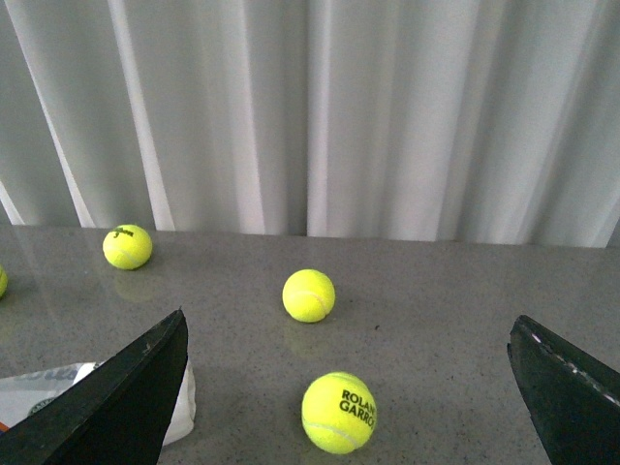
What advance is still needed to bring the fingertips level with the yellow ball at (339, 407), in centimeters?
12.9 cm

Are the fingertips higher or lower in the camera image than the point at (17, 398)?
higher

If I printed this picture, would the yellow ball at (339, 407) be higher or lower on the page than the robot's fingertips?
lower

